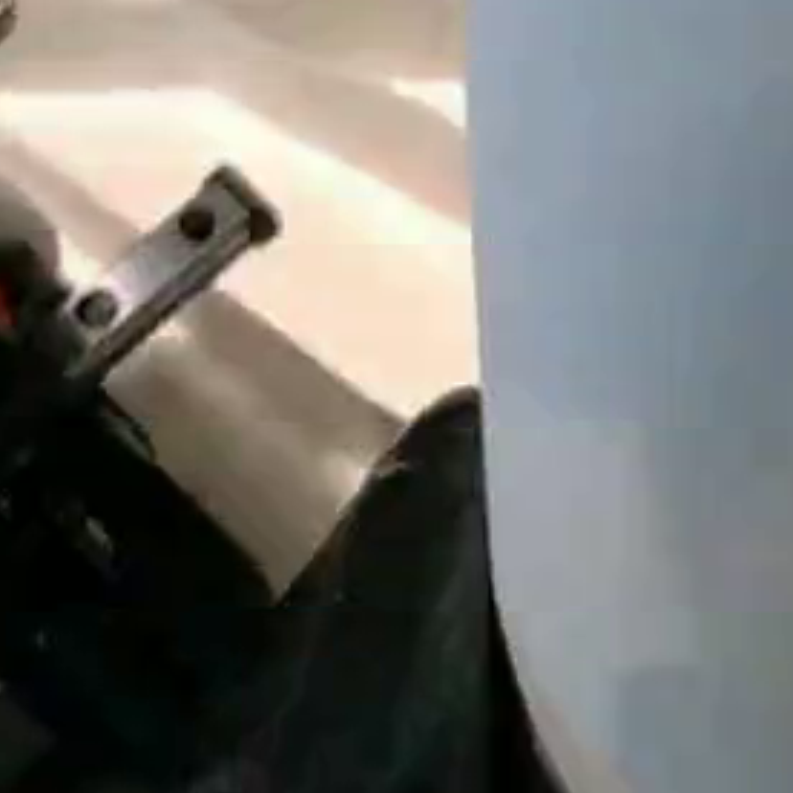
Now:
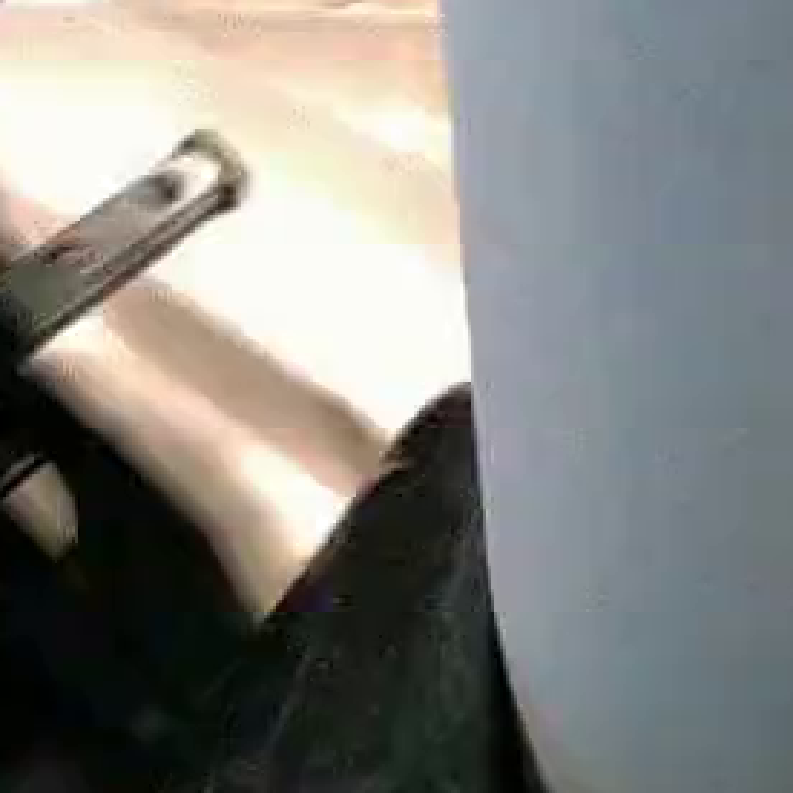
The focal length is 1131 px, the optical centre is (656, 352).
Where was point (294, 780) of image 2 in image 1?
on the gripper
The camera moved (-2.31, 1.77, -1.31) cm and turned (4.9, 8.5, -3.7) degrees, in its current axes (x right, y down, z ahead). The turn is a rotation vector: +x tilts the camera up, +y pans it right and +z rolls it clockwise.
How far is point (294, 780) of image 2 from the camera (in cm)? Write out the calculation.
In image 1: it moves with the camera, so can't triangulate
Depth ≈ 5.7 cm
